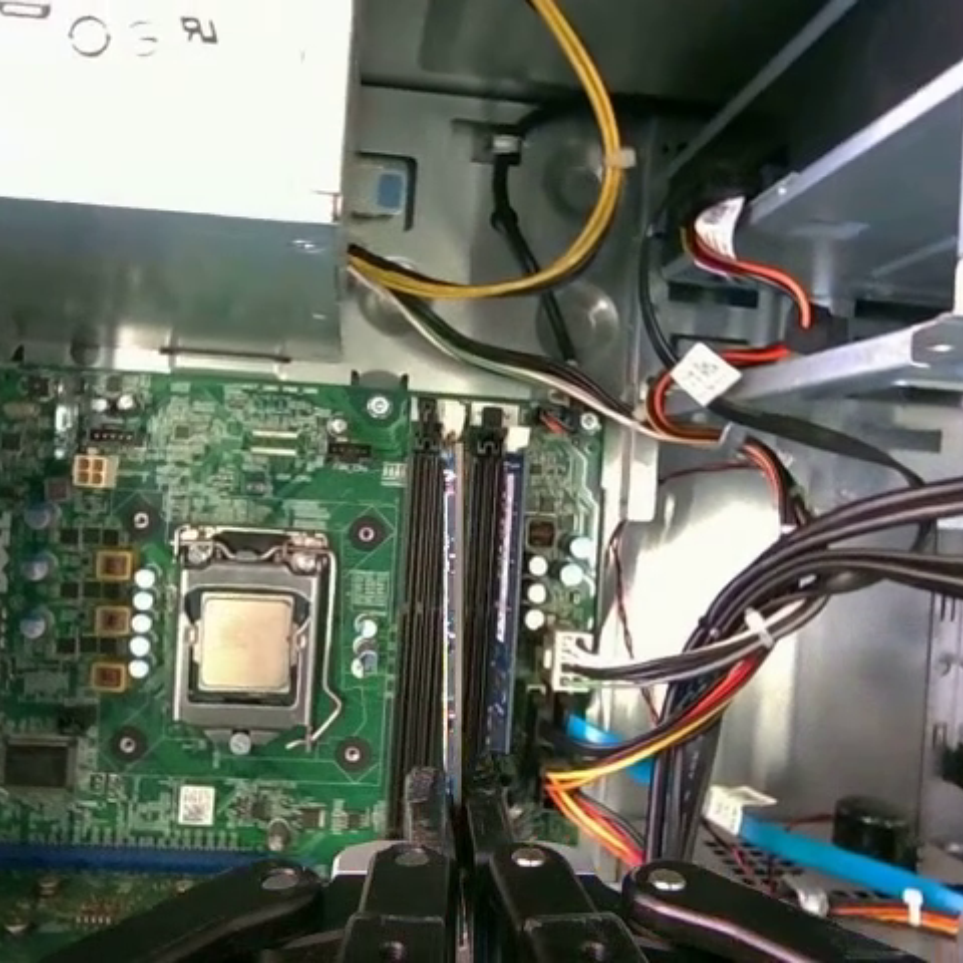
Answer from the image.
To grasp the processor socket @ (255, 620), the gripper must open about 0.049 meters.
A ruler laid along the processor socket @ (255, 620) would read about 0.069 meters.
